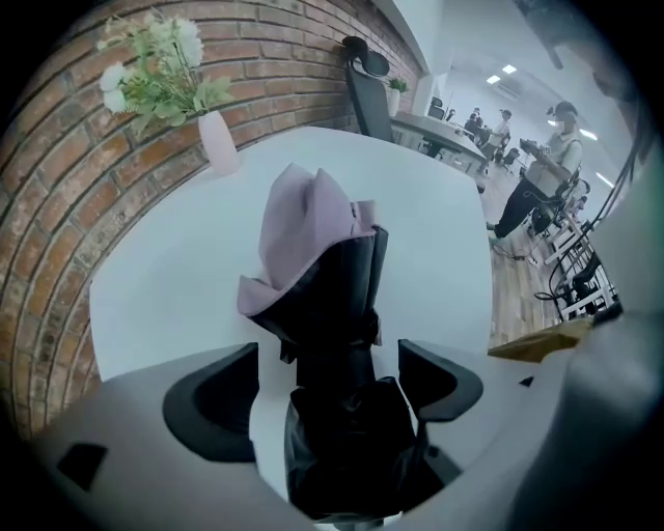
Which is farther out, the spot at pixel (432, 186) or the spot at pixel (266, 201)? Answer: spot at pixel (432, 186)
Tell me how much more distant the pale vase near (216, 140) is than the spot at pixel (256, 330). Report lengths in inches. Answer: 3.7
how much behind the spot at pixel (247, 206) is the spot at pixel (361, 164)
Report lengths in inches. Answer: 3.1
